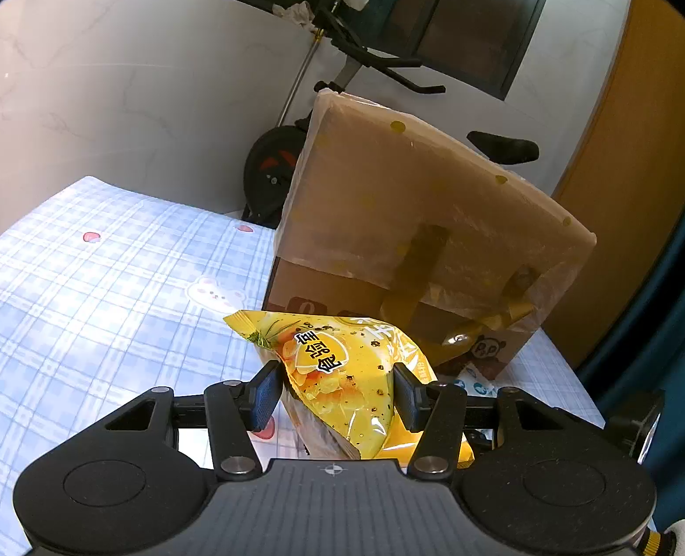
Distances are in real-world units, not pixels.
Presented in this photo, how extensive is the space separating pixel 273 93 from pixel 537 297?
1393 millimetres

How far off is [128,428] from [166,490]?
0.04 metres

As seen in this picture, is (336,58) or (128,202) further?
(336,58)

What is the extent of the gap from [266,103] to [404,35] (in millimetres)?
743

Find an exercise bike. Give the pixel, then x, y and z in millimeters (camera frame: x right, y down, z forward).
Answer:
(276, 170), at (-264, -431, 1231)

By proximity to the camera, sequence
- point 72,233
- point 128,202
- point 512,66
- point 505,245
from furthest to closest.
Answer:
point 512,66
point 128,202
point 72,233
point 505,245

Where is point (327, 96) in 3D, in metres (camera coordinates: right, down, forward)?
(-0.010, -0.121, 0.192)

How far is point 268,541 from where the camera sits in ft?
0.12

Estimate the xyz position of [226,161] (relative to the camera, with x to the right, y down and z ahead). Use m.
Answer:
(-0.494, -0.501, 1.260)

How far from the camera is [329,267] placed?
0.26 meters

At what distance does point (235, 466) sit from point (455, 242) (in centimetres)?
22.7

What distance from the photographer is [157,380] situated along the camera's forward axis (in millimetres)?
224

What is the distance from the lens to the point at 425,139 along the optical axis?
20.0 cm

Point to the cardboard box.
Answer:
[429, 214]

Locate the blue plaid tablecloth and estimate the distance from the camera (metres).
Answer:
[100, 279], 0.278 metres

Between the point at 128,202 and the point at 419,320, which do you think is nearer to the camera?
the point at 419,320

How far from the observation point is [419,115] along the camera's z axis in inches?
46.87

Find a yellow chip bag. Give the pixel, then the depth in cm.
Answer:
(341,367), 13.0 cm

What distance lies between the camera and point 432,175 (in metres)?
0.21

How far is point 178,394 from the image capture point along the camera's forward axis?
0.22 meters

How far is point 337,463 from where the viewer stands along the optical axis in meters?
0.06
